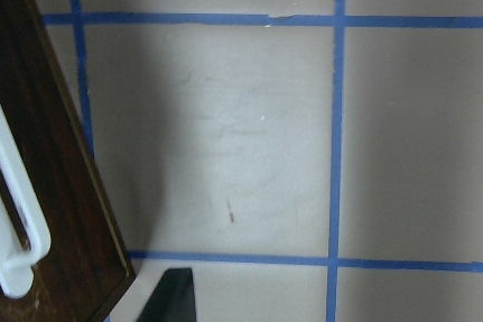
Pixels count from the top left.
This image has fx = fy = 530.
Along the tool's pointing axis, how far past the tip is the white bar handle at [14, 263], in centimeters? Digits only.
17.7
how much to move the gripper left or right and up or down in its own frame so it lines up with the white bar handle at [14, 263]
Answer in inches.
left 8.5 / down 3.0
